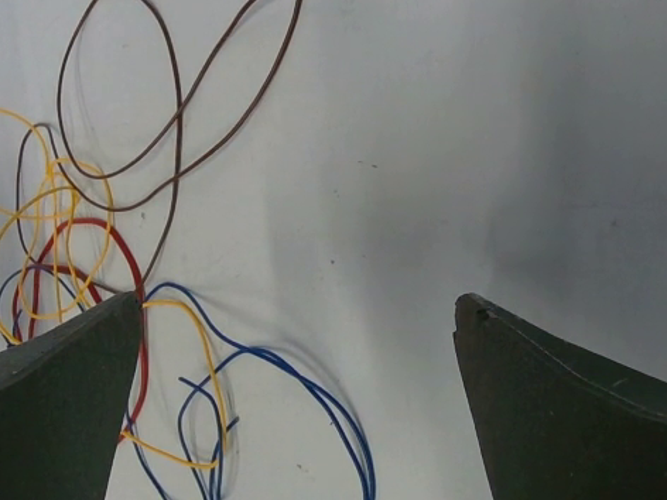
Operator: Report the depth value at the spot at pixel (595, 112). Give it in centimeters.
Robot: 14.0 centimeters
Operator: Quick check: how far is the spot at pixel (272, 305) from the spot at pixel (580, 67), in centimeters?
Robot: 13.7 centimeters
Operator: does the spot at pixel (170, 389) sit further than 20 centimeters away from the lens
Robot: yes
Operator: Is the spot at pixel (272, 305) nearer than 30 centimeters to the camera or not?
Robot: yes
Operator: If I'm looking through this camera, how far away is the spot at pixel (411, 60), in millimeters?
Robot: 171 millimeters
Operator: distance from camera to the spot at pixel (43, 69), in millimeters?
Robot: 334 millimeters
